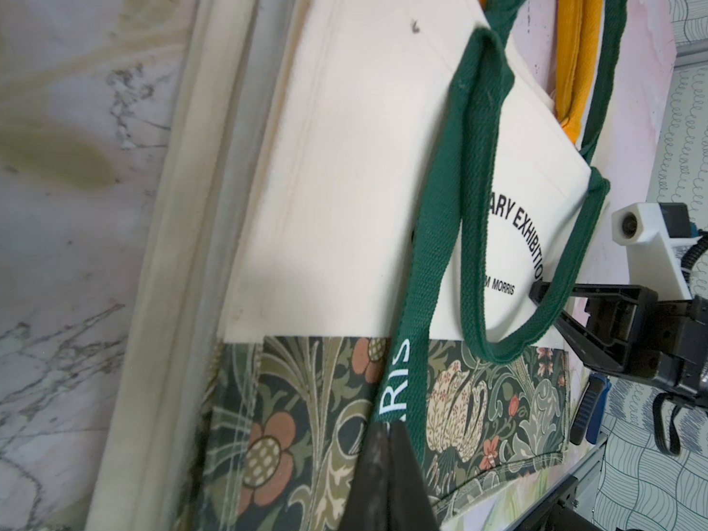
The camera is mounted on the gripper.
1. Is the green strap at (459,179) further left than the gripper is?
No
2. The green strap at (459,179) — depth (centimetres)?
~15.7cm
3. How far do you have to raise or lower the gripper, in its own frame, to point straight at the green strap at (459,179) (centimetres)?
4.8cm up
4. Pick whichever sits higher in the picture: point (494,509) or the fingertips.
The fingertips
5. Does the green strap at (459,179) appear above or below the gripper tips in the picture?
Above
